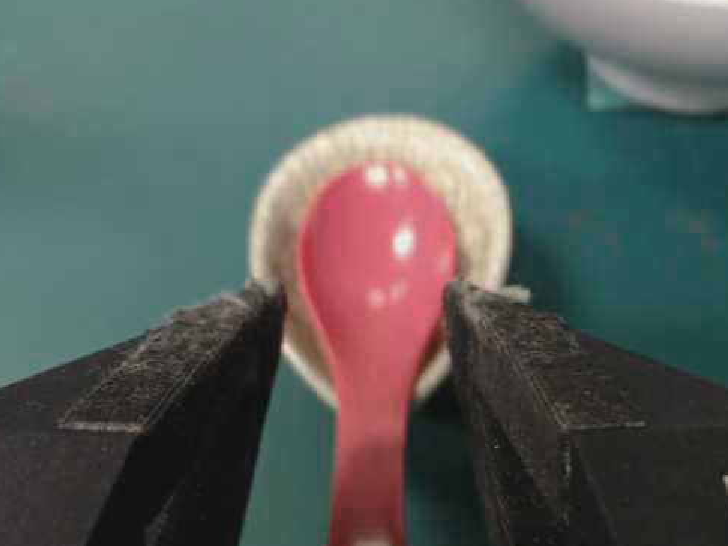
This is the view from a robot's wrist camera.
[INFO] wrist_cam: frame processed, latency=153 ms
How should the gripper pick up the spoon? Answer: Close the jaws gently on both sides of the handle and lift it slowly straight up.
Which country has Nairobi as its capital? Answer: Nairobi is the capital of Kenya.
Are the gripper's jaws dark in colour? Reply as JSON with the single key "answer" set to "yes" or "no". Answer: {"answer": "yes"}
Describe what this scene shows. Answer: Two dark, worn gripper jaws reach in from the bottom of the view, on either side of a shiny pink-red spoon. The spoon is over a round, cream-coloured container with a woven look, on a teal surface. Part of a white bowl shows in the top right corner.
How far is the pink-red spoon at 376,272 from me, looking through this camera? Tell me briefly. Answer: The camera sees the pink-red spoon at 376,272 at a depth of 23 cm.
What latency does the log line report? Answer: 153 ms
